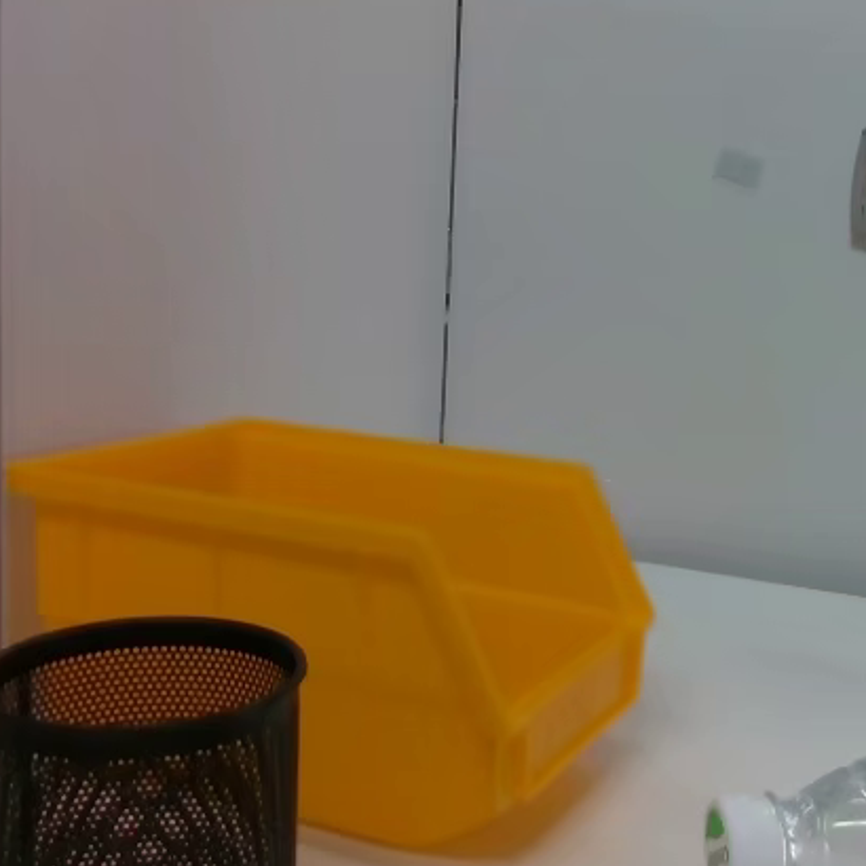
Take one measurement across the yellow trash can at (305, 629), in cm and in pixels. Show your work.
Physical size ≈ 23.9 cm
Edge pixels: (39, 593), (639, 676)
Size in the image = √((639 - 39)² + (676 - 593)²) = 606 px
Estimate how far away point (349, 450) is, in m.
0.593
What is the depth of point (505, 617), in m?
0.560
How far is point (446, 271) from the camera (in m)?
0.878
